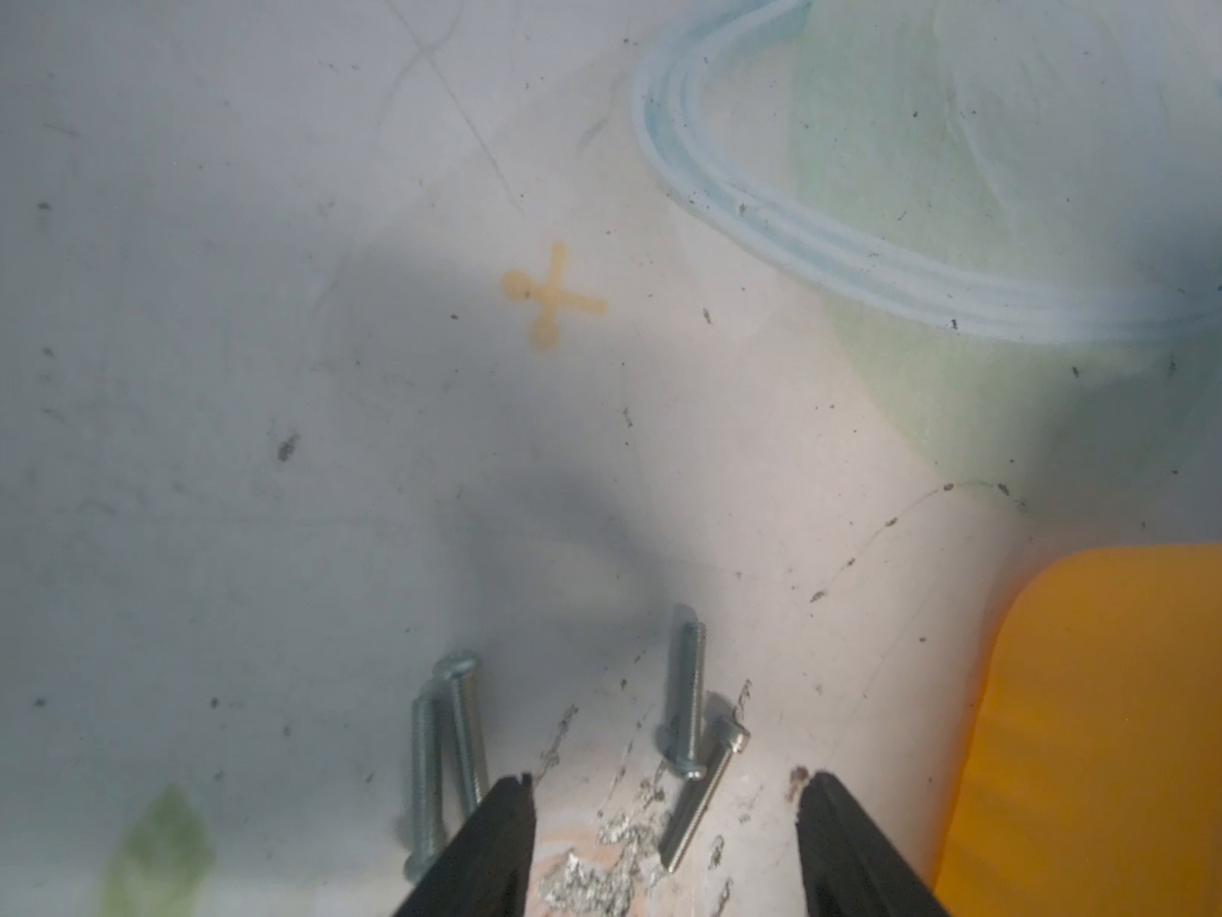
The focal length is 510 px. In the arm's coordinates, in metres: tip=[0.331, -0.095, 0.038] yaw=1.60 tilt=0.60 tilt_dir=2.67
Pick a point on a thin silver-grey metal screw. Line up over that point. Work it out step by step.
Thin silver-grey metal screw: at (693, 804)
Where the gripper would land: (627, 723)
Offset right in the image: about 0.015 m
Offset up in the image: about -0.018 m
Image right, in the arm's axes = (cos(yaw), sin(yaw)) = (cos(1.60), sin(1.60)) = (-0.029, 1.000)
Image up, in the arm's axes = (-sin(yaw), cos(yaw)) = (-1.000, -0.029)
Move = offset right * image right + offset up * image up = 0.015 * (-0.029, 1.000) + (-0.018) * (-1.000, -0.029) = (0.018, 0.016) m
New position = tip + move = (0.331, -0.095) + (0.018, 0.016) = (0.349, -0.079) m
Distance to move = sqrt(0.018^2 + 0.016^2) = 0.024 m
Already lined up (within 0.02 m)? 0.024 >= 0.02, so no
